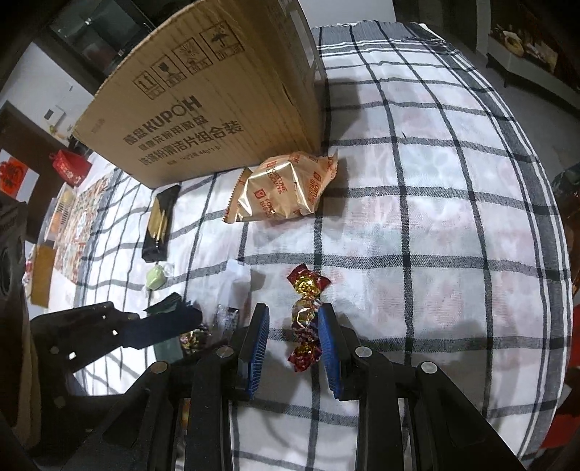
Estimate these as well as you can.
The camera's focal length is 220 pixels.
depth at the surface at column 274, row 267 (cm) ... 16.1
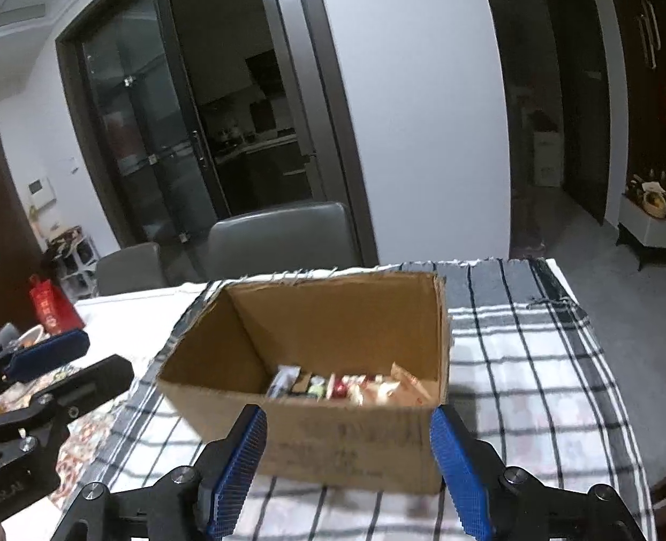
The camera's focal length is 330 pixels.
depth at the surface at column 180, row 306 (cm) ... 68.1
